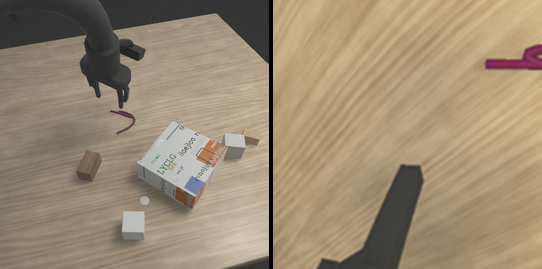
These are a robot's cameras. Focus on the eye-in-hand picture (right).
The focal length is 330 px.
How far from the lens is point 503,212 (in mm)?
229

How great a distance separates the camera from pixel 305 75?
28.7 cm

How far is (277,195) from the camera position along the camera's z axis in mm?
389

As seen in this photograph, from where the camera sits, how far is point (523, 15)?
17.4 centimetres

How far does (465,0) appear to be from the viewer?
0.622 feet

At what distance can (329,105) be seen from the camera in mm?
283

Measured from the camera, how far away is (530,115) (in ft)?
0.633
